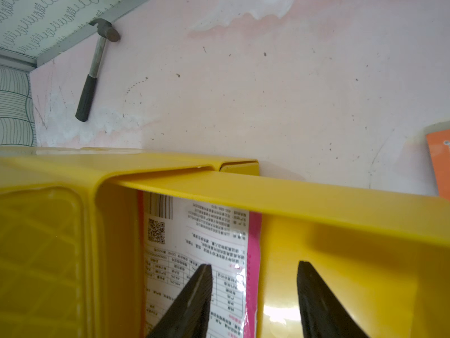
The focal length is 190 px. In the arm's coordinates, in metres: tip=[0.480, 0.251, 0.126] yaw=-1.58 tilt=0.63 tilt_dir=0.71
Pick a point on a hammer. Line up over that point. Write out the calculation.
Hammer: at (108, 33)
Where the gripper would land: (298, 221)
Error right in the image ≈ -0.281 m
Error up in the image ≈ 0.234 m
Image right, in the arm's axes = (cos(yaw), sin(yaw)) = (cos(-1.58), sin(-1.58)) = (-0.009, -1.000)
Image up, in the arm's axes = (-sin(yaw), cos(yaw)) = (1.000, -0.009)
Move = error right × image right + error up × image up = -0.281 × (-0.009, -1.000) + 0.234 × (1.000, -0.009) = (0.237, 0.279) m
Goal = tip + move = (0.480, 0.251) + (0.237, 0.279) = (0.717, 0.530) m
Distance to move = √(0.237² + 0.279²) = 0.366 m
Lined up to begin with (within 0.02 m)? 0.366 ≥ 0.02, so no
